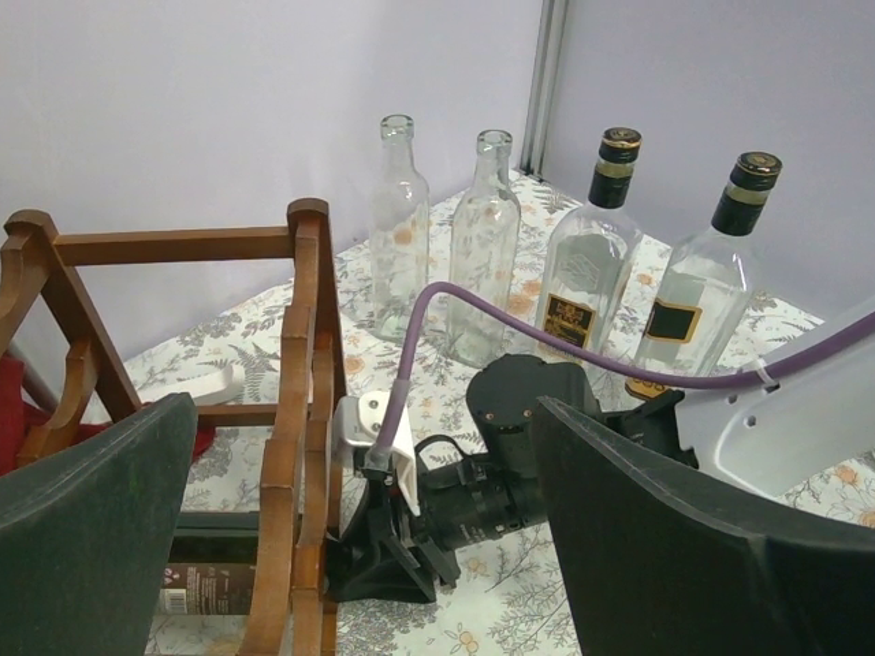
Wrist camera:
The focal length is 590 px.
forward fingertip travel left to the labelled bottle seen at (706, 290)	24.4 cm.
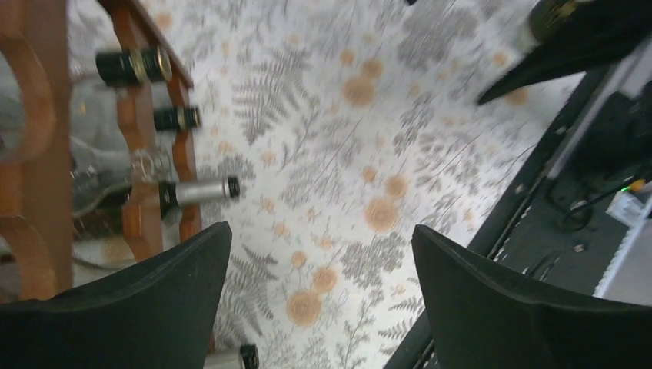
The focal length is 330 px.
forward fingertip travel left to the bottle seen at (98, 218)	10.9 cm.
